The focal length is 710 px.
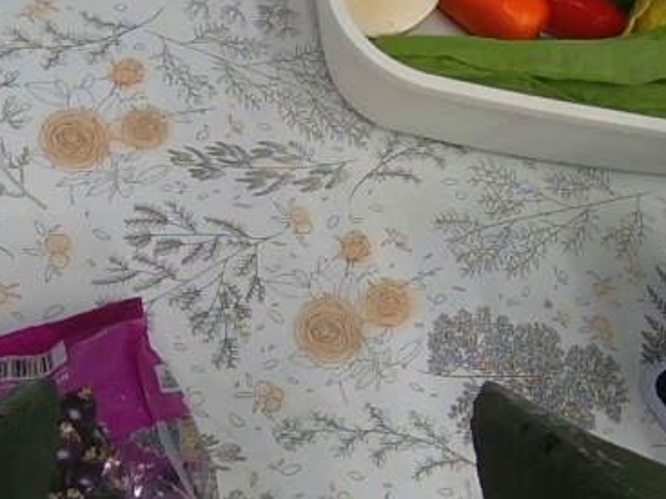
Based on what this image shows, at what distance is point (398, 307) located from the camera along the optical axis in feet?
1.381

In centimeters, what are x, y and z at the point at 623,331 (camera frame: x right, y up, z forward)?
(18.3, -5.2, 46.1)

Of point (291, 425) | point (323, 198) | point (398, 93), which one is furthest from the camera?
point (323, 198)

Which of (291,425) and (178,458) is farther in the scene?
(291,425)

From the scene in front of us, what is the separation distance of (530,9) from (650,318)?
8.40 inches

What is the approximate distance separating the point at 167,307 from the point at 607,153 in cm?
29.2

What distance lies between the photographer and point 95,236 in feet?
1.256

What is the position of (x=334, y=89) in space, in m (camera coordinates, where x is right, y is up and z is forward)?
(0.000, 0.102, 0.467)

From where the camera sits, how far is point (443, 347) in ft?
1.376

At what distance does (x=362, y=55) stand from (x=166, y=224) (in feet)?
0.461

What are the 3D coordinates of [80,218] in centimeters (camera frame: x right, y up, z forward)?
(-14.0, 1.7, 38.4)

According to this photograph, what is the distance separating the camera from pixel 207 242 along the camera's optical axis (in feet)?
1.316

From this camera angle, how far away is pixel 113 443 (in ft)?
0.889

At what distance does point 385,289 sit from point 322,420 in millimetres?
89

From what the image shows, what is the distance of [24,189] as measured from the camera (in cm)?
38.1

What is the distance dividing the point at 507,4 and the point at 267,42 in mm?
156

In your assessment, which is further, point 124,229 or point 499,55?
point 499,55

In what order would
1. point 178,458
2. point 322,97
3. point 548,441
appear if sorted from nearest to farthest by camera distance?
point 548,441
point 178,458
point 322,97

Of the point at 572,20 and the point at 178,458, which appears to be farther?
the point at 572,20

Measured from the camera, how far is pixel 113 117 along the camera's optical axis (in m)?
0.414

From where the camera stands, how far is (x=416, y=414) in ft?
1.307

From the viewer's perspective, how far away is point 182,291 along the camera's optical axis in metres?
0.386

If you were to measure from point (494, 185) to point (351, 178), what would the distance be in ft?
0.322
